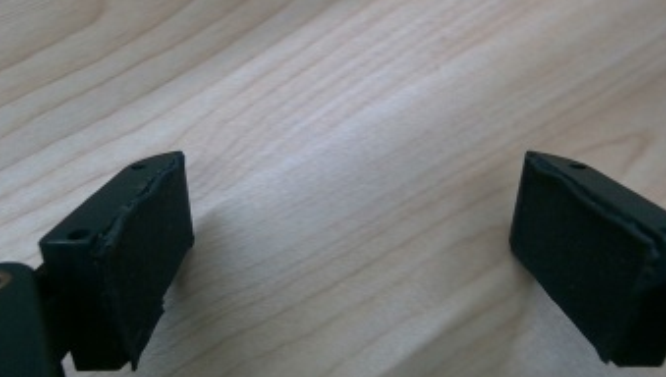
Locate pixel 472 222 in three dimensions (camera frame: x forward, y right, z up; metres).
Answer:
(0.106, 0.034, -0.008)

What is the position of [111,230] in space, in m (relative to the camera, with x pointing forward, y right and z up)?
(0.062, -0.033, -0.006)

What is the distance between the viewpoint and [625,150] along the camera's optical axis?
4.55 inches

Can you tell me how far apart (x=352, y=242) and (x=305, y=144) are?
30 mm

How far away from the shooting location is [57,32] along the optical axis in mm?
127

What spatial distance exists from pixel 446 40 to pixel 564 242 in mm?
77

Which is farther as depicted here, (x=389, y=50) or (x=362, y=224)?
(x=389, y=50)

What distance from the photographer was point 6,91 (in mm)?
118

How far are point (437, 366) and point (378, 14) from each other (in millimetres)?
102

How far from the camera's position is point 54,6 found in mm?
131

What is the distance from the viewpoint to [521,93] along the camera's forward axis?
0.403 feet

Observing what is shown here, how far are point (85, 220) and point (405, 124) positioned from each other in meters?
0.08

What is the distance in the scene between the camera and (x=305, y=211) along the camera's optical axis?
0.347 feet

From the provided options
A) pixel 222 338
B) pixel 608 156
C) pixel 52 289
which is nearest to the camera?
pixel 52 289

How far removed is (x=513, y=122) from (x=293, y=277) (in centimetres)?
7.3

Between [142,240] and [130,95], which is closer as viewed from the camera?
[142,240]

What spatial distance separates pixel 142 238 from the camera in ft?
0.23

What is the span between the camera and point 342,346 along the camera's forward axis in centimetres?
9.3

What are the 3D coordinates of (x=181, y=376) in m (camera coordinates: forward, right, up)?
(0.089, -0.032, -0.040)

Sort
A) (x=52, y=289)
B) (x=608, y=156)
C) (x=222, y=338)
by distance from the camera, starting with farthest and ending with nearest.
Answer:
1. (x=608, y=156)
2. (x=222, y=338)
3. (x=52, y=289)

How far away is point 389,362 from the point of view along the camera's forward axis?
0.09 m

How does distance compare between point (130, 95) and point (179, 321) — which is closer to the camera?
point (179, 321)

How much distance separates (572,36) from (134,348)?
144mm
